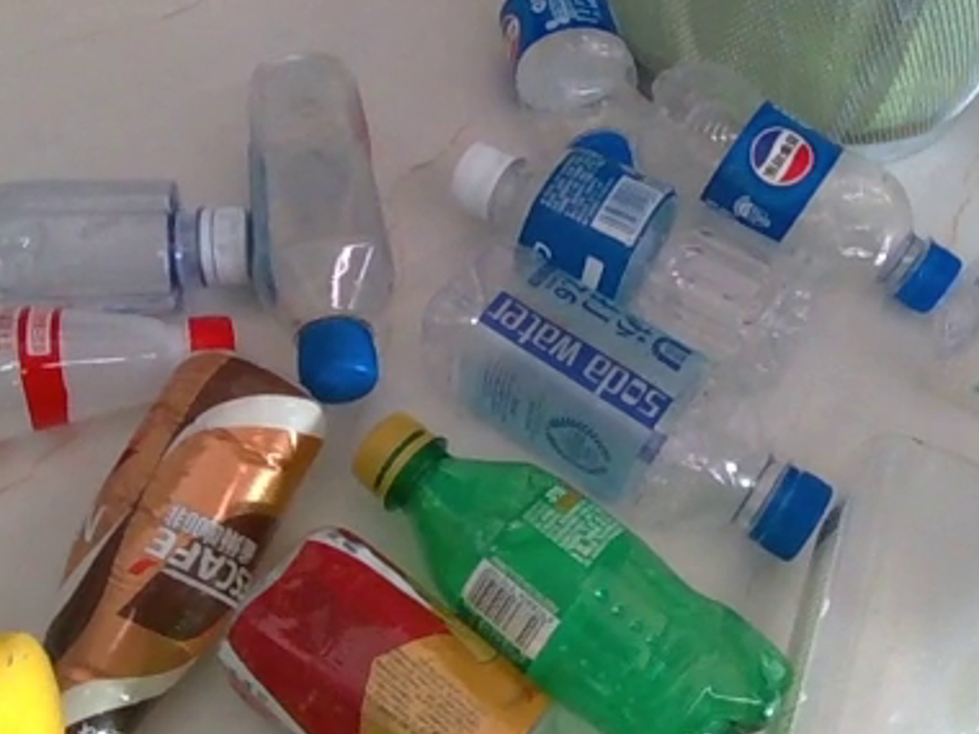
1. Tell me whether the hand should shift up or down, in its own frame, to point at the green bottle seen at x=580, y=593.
down
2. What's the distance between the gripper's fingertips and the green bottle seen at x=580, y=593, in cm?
22.5 cm
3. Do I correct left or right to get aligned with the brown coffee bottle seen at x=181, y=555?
left
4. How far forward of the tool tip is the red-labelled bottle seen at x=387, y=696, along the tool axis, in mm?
143 mm
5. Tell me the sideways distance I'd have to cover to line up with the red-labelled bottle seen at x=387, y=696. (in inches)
left by 1.6 in
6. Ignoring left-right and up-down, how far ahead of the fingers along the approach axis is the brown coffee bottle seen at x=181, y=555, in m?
0.179 m
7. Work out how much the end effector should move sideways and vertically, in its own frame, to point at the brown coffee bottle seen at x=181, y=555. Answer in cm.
left by 10.7 cm, then down by 13.3 cm
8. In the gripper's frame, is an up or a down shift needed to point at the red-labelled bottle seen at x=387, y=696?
down
